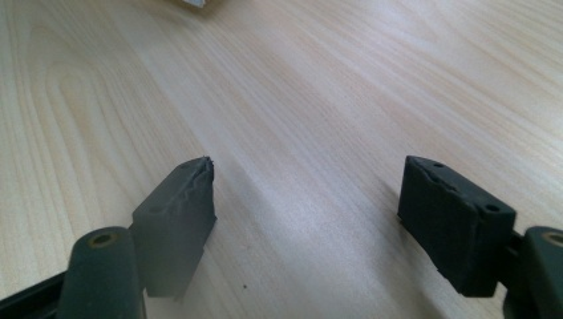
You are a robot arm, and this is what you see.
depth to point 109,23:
6.5 inches.
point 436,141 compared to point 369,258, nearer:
Point 369,258.
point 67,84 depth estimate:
5.6 inches.
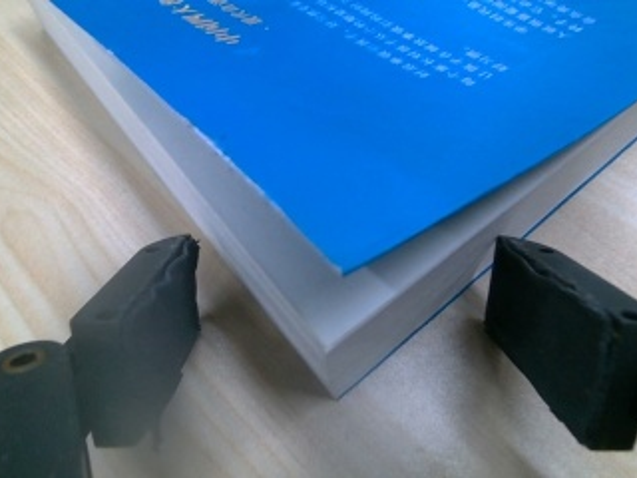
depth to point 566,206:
4.9 inches.
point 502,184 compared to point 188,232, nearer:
Point 502,184.
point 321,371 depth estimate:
3.5 inches.
